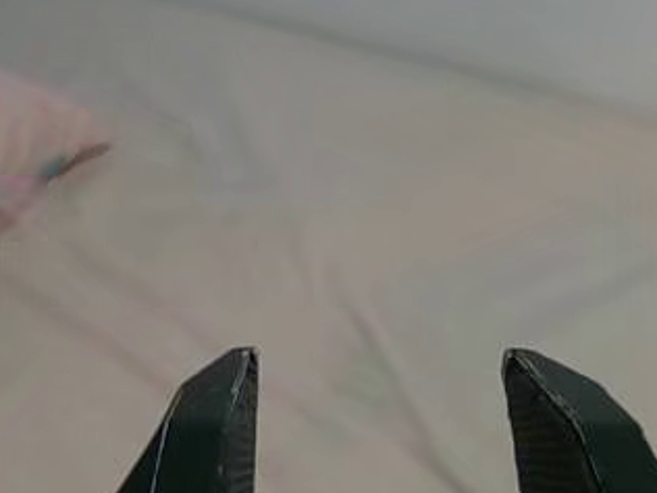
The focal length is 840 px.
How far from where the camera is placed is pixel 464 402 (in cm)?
56.3

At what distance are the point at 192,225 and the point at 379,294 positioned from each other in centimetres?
15.8

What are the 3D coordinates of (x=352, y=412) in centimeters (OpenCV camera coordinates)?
(1.5, 10.5, 53.6)

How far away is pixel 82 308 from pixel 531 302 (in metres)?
0.339

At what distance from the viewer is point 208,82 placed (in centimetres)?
86.1

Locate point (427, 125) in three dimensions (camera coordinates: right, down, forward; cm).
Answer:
(9.9, -12.2, 86.4)

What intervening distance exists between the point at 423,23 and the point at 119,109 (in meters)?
0.359

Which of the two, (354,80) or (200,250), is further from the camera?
(354,80)

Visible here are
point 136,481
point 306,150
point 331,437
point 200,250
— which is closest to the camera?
point 136,481

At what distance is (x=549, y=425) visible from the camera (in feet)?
0.302

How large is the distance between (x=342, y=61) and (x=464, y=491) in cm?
56.9

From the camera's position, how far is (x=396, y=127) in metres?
0.851

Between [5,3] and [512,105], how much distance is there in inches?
22.21

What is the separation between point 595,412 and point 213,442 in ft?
0.129

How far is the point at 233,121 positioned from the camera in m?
0.812

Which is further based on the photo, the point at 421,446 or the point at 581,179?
the point at 581,179

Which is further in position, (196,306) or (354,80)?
(354,80)

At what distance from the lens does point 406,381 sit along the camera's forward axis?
1.863ft

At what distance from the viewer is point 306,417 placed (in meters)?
0.527

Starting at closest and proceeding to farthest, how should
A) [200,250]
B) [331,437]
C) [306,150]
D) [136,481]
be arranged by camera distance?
1. [136,481]
2. [331,437]
3. [200,250]
4. [306,150]

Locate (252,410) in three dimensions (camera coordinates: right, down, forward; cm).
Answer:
(-1.0, 2.1, 10.7)

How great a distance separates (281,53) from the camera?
0.935m

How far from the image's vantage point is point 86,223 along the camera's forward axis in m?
0.651
